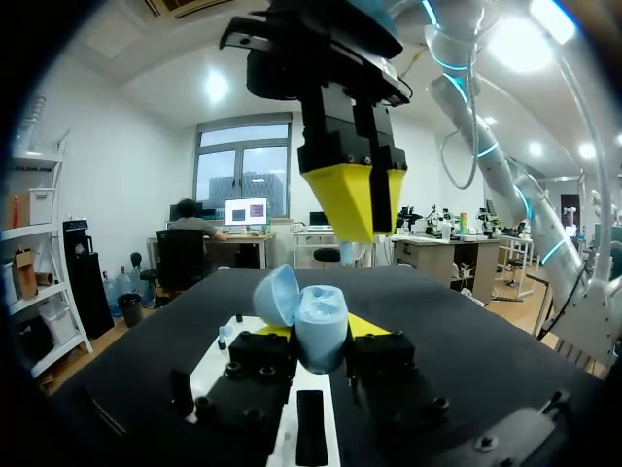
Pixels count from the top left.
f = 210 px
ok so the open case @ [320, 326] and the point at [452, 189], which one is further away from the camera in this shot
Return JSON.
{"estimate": "point at [452, 189]"}
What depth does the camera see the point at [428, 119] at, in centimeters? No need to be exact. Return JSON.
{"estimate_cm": 243}
